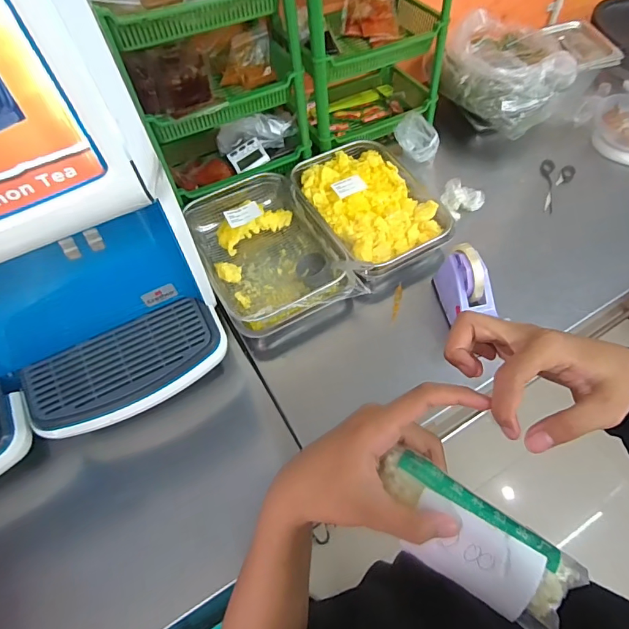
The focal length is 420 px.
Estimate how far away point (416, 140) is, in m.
0.856
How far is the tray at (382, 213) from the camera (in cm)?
78.3
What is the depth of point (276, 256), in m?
0.697
